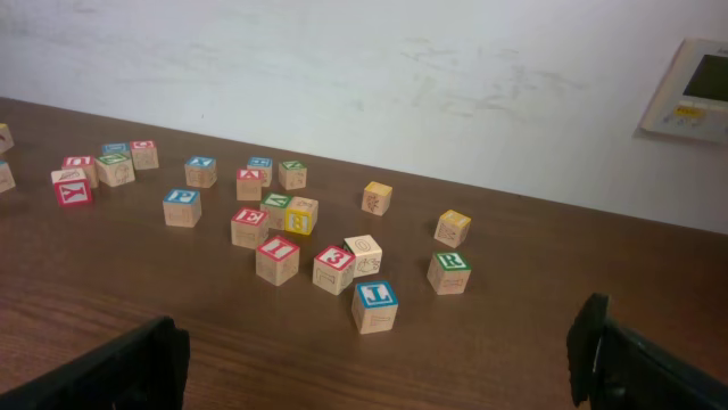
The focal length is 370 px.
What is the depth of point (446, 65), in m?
0.540
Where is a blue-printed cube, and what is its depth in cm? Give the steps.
Location: (183, 203)
Edge pixels: (163, 208), (200, 208)
Apparent size = 200 - 163 = 37 px
Actual size ~ 3.8 cm
Distance from the camera = focal length * actual size / apparent size = 370 * 3.8 / 37 = 38.0 cm
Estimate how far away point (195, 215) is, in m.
0.413
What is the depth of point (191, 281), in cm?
34.0
